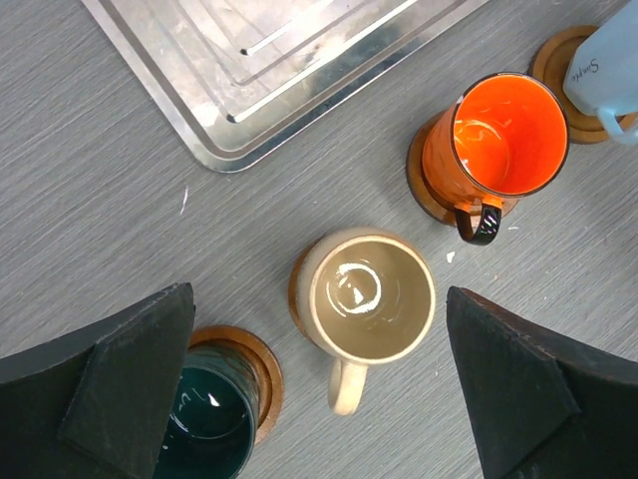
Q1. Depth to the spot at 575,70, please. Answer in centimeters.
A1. 36.3 cm.

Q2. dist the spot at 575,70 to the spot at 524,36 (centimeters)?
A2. 6.7 cm.

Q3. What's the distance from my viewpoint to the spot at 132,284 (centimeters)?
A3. 37.3 cm.

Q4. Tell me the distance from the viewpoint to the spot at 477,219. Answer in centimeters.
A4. 34.0 cm.

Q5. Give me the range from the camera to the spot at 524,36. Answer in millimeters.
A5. 403 mm.

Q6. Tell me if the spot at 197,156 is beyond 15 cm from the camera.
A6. Yes.

